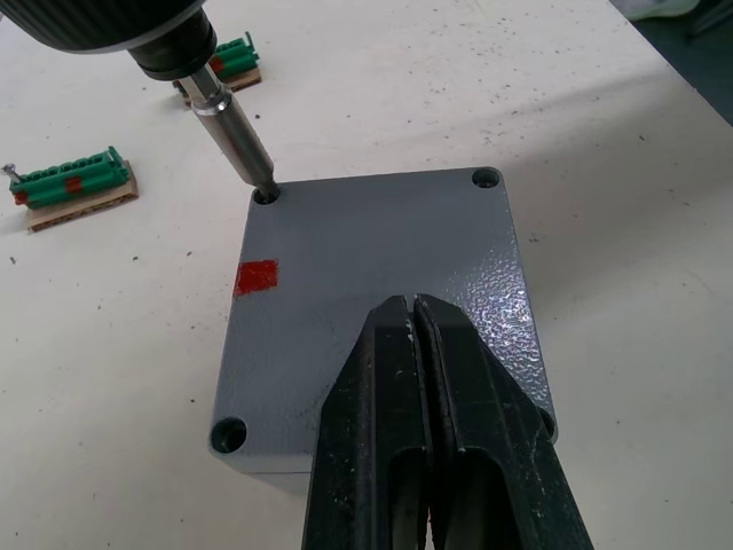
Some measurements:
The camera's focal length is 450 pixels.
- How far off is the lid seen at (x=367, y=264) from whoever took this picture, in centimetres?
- 11.4 cm
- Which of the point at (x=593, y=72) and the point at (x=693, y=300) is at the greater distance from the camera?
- the point at (x=593, y=72)
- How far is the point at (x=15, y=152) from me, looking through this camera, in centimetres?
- 24.6 cm
